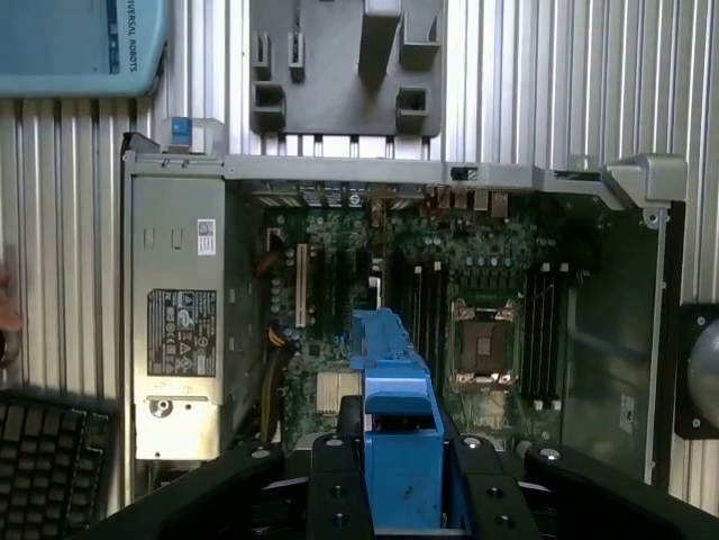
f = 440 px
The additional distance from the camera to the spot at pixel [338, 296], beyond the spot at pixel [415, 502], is fourteen inches.
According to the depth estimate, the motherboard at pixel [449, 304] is nineteen inches from the camera.
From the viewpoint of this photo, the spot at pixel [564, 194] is fourteen inches away.
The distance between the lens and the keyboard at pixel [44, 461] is eighteen inches.
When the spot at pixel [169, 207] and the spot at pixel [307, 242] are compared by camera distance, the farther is the spot at pixel [307, 242].
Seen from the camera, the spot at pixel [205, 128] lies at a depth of thirteen inches.
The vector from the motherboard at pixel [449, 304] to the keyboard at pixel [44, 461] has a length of eighteen inches.
